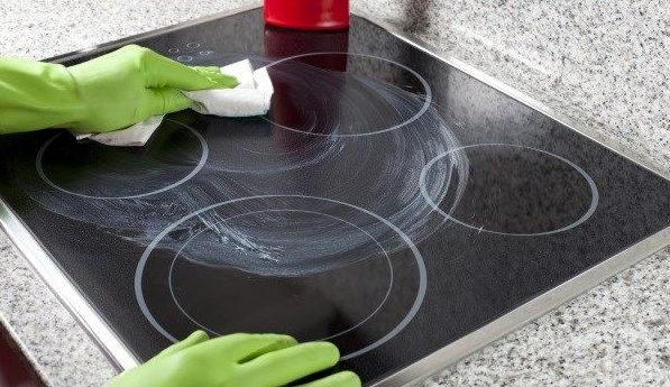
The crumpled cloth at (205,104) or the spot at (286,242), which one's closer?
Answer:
the spot at (286,242)
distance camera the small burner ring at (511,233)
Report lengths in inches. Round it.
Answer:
40 inches
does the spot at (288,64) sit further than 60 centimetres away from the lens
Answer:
yes
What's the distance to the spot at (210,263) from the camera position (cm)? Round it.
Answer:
96 centimetres
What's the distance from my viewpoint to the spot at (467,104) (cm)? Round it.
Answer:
118 centimetres
